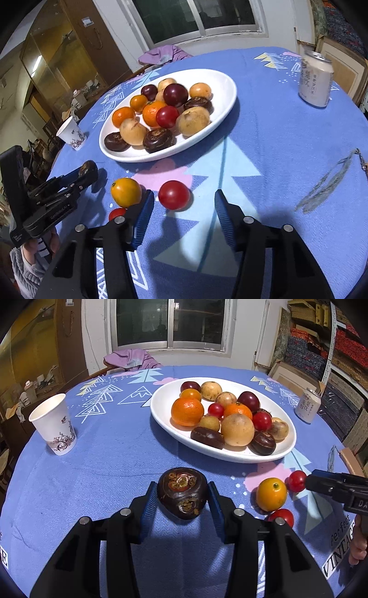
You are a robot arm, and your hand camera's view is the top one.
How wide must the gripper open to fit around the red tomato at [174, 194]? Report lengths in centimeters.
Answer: 3.2 cm.
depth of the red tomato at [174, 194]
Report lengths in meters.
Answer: 0.130 m.
